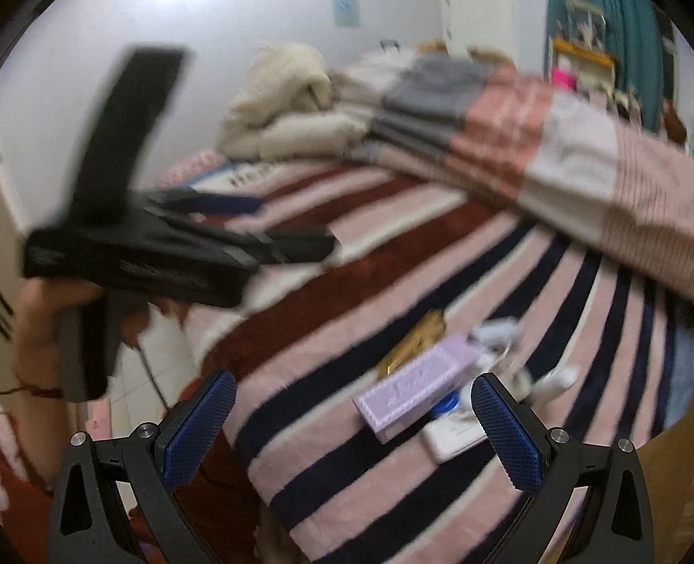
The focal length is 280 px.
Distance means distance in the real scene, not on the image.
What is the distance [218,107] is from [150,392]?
1.743 meters

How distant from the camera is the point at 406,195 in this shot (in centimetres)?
48.0

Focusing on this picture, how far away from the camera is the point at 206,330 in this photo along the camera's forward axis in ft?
0.975

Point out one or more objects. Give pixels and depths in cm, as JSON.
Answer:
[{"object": "white case", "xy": [451, 435], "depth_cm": 18.1}, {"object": "small white bottle", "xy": [556, 381], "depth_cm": 16.8}, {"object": "lilac box", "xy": [415, 387], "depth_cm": 19.3}]

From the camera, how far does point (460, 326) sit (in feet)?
0.898

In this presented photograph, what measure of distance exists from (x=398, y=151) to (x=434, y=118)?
0.105 m

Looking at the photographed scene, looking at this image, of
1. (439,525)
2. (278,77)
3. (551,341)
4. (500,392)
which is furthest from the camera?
(278,77)

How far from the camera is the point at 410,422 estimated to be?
192 millimetres

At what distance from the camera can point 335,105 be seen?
2.068 feet

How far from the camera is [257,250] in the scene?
0.118 meters

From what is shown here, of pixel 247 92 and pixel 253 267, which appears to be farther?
pixel 247 92

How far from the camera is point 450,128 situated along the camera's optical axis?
0.464 m

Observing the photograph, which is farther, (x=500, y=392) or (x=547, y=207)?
(x=547, y=207)

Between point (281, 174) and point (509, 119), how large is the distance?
49.3 centimetres

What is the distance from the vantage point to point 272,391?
23.3 cm

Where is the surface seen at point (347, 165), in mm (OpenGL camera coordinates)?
(1, 261, -592)

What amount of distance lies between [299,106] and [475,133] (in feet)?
1.467

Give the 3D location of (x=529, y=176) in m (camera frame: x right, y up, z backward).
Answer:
(0.308, 0.184, -0.379)
